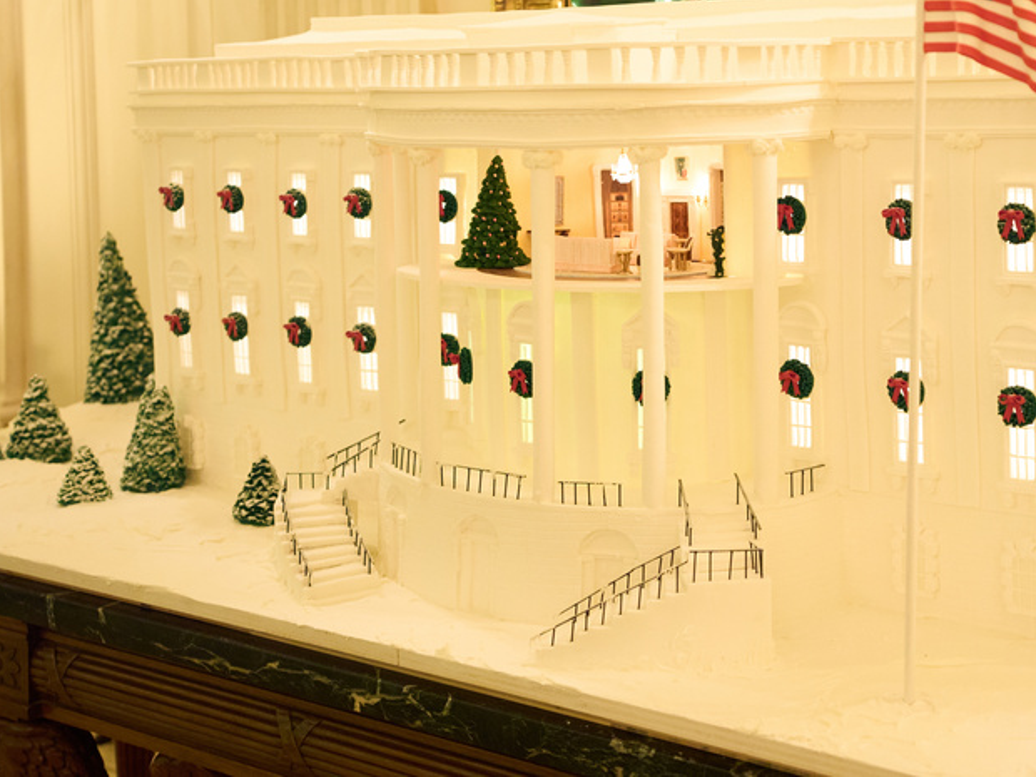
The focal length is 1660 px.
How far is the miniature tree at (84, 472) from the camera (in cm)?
213.5
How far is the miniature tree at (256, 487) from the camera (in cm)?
193.9
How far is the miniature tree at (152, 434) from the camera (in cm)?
220.0
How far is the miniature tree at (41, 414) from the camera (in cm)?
231.0
